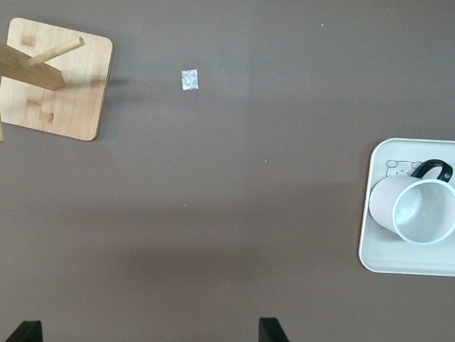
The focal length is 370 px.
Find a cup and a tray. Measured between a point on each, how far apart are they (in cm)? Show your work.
Cup: pixel (417, 207), depth ≈ 59.1 cm
Tray: pixel (384, 253), depth ≈ 60.0 cm
Difference in the image plane ≈ 9.0 cm
Depth difference = 60.0 - 59.1 = 0.9 cm
Total distance = √(difference in the image plane² + depth difference²) = √(9.0² + 0.9²) = 9.0 cm
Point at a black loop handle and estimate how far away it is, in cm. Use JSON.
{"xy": [426, 166], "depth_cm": 55.5}
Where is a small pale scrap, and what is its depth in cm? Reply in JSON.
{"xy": [188, 76], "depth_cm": 56.7}
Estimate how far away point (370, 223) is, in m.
0.593
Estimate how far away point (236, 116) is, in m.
0.574
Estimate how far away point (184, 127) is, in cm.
57.9
